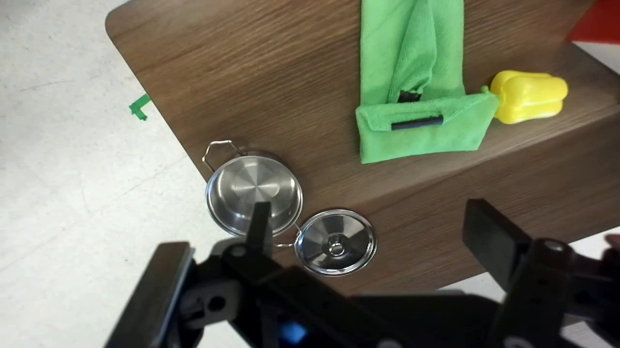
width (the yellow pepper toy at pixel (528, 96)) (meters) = 0.056
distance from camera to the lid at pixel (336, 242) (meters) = 0.424
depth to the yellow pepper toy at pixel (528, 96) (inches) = 11.8
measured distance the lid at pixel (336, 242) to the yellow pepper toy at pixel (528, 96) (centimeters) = 24.6
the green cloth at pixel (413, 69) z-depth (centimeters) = 30.5
